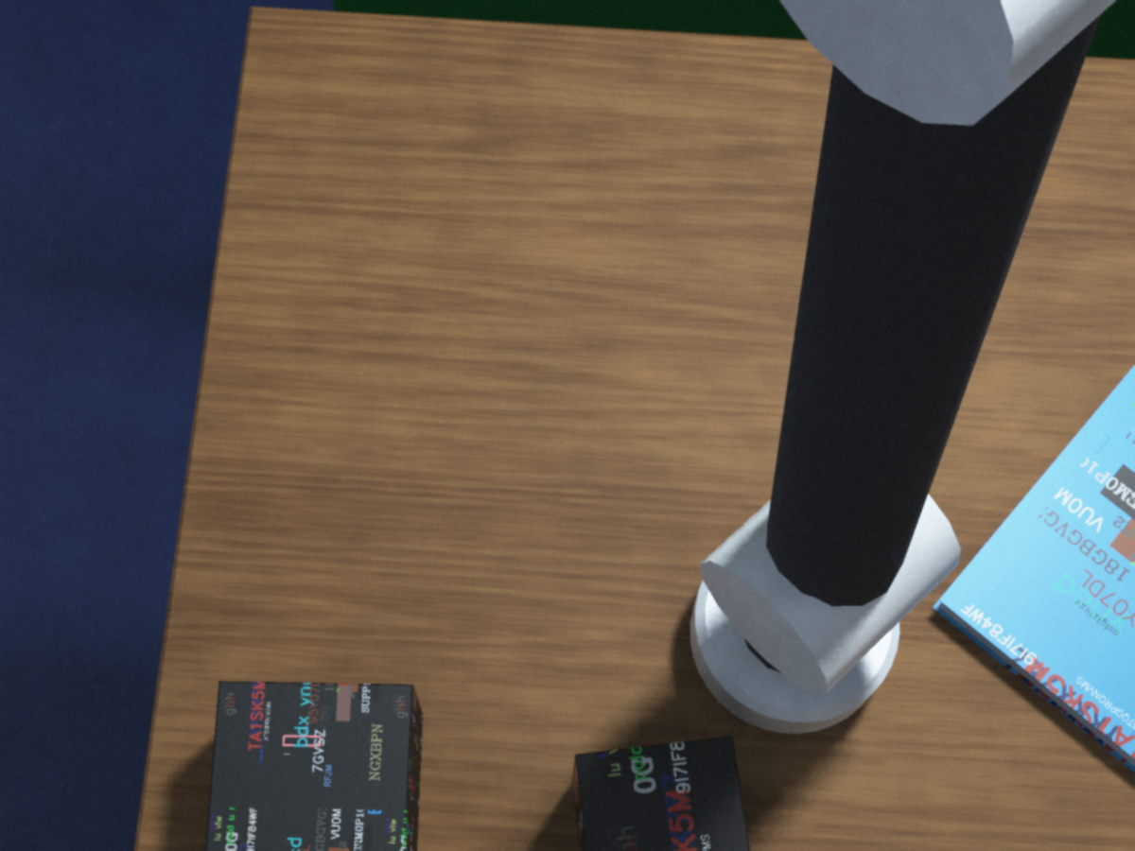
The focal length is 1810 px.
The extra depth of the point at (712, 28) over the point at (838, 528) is 0.671 m.
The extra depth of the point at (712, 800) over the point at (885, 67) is 0.365 m.
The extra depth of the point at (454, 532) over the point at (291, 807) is 0.108 m.
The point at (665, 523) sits 0.820 m from the camera.
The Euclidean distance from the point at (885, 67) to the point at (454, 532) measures 0.504 m.
